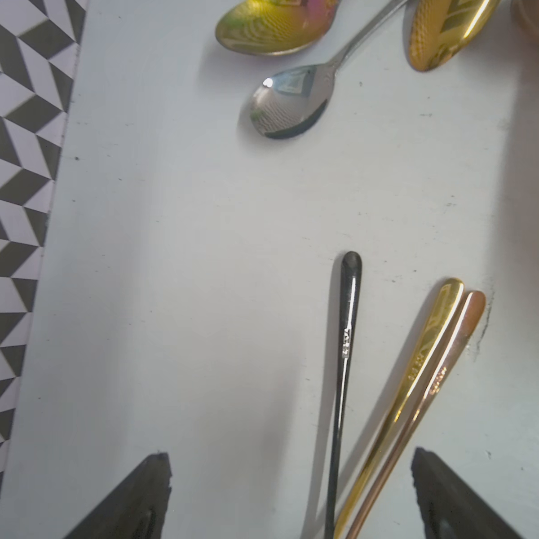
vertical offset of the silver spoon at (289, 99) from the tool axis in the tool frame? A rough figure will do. Up by 10cm.
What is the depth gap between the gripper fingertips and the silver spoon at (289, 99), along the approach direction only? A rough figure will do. 15cm.
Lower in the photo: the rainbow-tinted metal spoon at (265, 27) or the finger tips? The finger tips.
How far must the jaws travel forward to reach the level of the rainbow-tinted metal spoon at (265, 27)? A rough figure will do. 17cm.
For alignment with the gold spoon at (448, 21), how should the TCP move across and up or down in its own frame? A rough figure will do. Right by 9cm, up by 13cm.
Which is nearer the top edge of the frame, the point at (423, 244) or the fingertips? The point at (423, 244).
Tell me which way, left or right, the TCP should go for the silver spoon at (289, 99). Right.
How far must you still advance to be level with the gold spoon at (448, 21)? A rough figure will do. 13cm.
